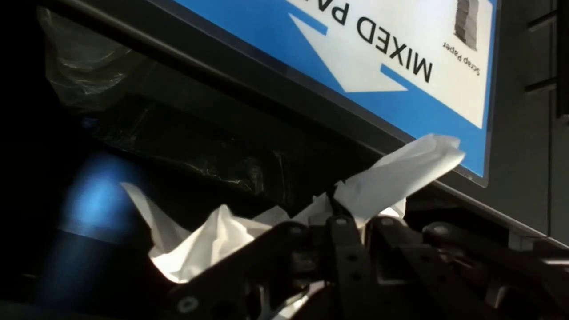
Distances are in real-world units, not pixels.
The distance of pixel 72,286 from pixel 116,218 is about 130 millimeters.
The z-distance from the camera to pixel 464,202 is 249 millimeters.
From the viewpoint of this photo, pixel 487,199 is 254 millimeters away.
Checking pixel 459,116 against pixel 116,218, the one with less depth is pixel 459,116.
